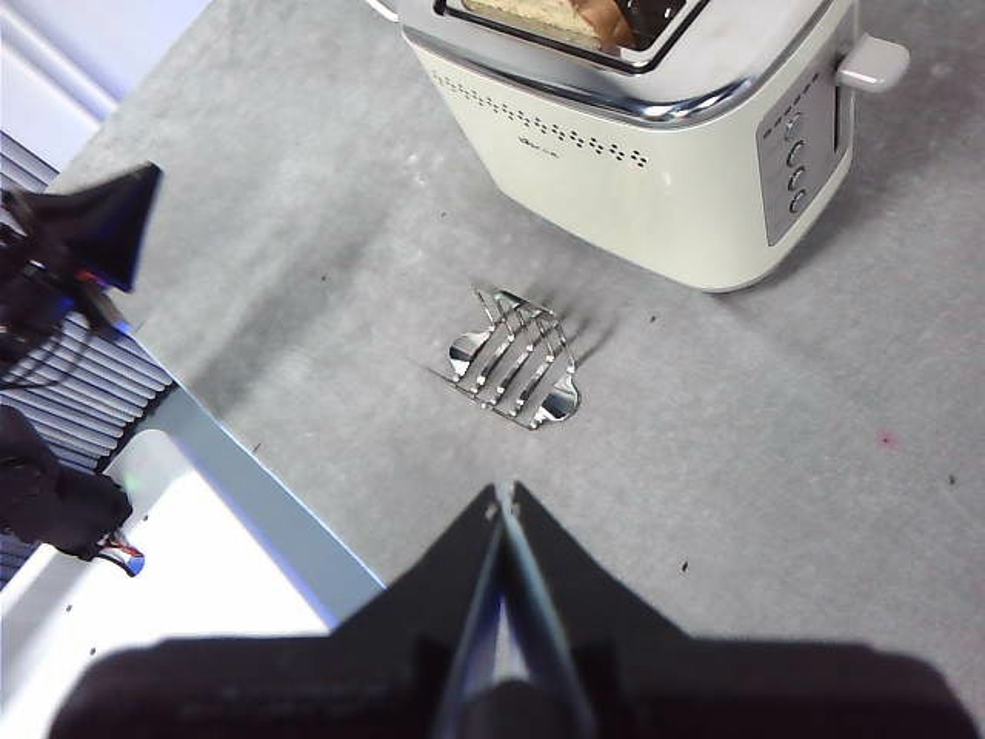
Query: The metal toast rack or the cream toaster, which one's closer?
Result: the cream toaster
